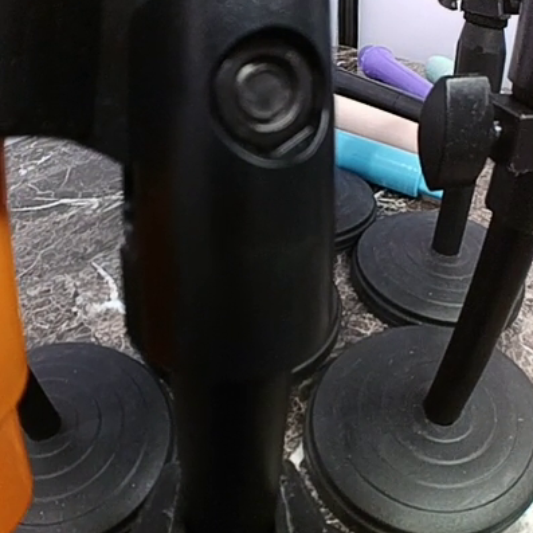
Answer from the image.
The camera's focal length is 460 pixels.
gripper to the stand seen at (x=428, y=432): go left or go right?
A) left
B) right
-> B) right
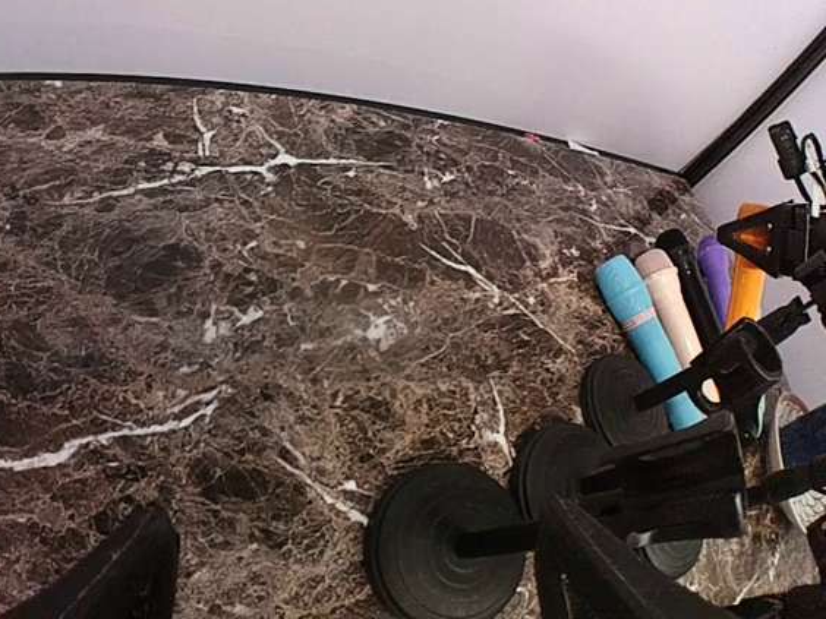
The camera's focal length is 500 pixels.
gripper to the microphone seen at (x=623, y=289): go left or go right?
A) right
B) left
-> A) right
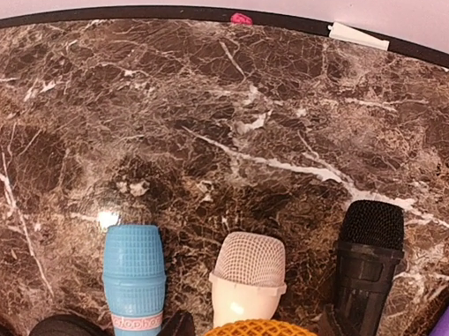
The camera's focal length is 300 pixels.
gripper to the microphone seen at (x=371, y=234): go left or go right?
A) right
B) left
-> A) right
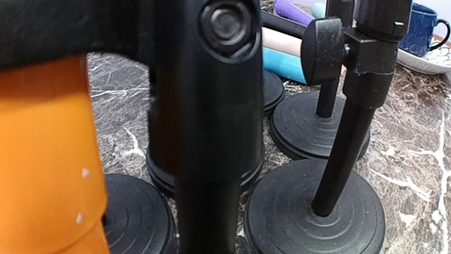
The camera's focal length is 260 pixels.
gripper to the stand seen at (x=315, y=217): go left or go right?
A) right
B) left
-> A) right
